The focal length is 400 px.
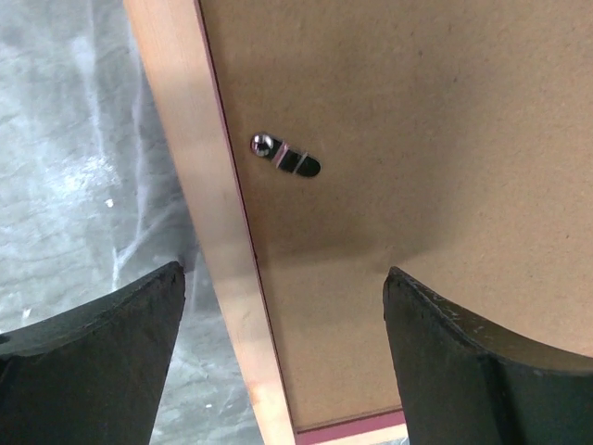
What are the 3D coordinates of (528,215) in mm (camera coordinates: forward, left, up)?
(158, -93, 3)

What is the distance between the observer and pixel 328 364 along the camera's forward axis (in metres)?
0.19

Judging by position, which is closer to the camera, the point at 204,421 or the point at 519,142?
the point at 519,142

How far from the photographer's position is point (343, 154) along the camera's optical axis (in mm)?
137

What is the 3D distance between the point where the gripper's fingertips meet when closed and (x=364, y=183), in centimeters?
4.4

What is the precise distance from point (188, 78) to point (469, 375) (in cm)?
9.4

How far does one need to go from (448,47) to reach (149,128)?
96 mm

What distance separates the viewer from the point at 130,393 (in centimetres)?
10.1

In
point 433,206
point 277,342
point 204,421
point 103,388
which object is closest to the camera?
point 103,388

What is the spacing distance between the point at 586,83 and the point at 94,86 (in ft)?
0.53

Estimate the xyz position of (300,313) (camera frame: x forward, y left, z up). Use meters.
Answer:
(0.172, -0.002, -0.039)

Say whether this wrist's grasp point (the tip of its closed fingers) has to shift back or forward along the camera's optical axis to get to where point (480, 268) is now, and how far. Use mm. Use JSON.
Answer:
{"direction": "forward", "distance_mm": 24}

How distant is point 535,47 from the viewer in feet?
0.42

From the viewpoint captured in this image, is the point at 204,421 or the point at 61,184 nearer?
the point at 61,184

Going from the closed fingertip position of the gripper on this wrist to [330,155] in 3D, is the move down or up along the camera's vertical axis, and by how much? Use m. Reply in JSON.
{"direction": "up", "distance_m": 0.041}

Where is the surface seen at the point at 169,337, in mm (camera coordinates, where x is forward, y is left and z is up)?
(130, 41, -38)

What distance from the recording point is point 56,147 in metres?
0.12

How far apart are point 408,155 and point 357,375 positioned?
0.375ft

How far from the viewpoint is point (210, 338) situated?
0.586ft

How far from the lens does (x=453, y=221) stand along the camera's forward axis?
15.9 centimetres

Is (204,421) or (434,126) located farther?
(204,421)

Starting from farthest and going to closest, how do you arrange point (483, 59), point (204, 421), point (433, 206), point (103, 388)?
point (204, 421)
point (433, 206)
point (483, 59)
point (103, 388)

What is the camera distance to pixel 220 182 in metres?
0.12

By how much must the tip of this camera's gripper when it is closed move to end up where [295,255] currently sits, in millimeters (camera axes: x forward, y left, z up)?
(7, -4, 6)

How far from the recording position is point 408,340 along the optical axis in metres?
0.12

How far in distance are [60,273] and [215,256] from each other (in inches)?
2.38

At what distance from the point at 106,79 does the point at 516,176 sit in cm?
14.4
